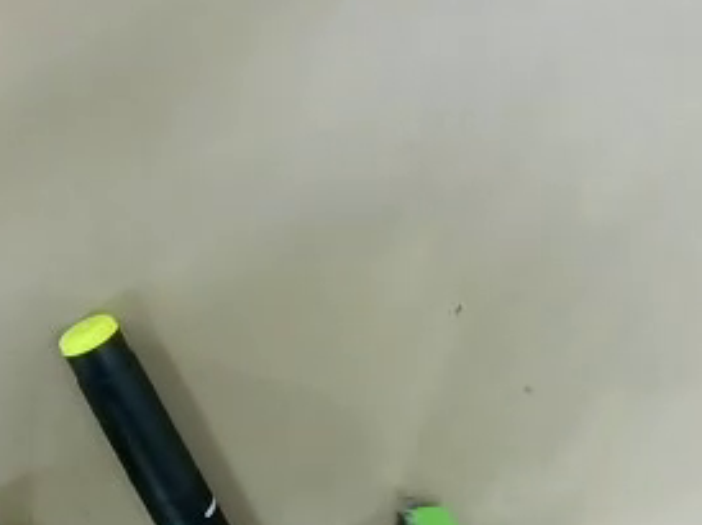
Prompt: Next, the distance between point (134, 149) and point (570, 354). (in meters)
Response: 0.074 m

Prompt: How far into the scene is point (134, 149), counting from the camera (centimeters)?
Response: 12.7 cm

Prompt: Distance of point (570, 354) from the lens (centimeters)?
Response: 14.4 cm

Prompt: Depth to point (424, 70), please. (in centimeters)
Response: 12.8 cm

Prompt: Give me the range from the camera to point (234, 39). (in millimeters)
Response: 124 mm

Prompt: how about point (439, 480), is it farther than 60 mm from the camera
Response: yes

